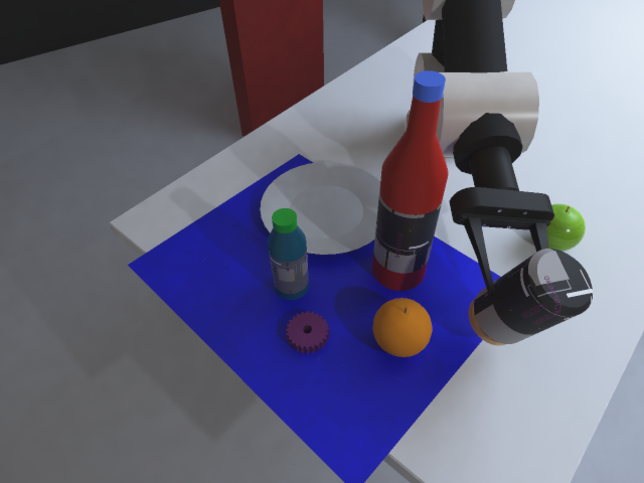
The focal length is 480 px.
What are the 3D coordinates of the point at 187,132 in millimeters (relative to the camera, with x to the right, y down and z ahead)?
(-609, -495, 2173)

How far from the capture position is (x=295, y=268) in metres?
0.61

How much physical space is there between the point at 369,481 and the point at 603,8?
1.36 m

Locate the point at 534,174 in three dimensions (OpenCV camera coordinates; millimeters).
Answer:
(367, -115, 826)

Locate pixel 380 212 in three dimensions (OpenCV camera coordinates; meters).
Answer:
(0.072, -0.035, 0.591)

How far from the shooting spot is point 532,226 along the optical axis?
58.2 cm

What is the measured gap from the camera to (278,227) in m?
0.57

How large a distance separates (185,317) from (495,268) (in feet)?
1.45

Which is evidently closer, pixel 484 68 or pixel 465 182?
pixel 484 68

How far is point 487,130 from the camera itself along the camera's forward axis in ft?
1.93

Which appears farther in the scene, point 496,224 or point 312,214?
point 312,214

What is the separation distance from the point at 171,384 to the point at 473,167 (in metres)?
1.10

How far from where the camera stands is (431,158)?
51.6 centimetres

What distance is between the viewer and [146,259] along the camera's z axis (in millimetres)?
715

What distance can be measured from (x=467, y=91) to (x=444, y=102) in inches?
1.31

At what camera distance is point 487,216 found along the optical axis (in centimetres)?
56.6

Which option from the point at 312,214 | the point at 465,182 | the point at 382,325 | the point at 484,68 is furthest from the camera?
the point at 465,182

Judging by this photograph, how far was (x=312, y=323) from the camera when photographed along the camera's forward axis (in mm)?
619

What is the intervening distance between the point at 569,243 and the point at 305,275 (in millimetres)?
372

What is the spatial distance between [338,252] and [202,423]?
84.0 cm

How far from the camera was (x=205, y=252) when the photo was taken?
722 millimetres

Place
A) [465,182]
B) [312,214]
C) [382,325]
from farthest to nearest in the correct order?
[465,182]
[312,214]
[382,325]
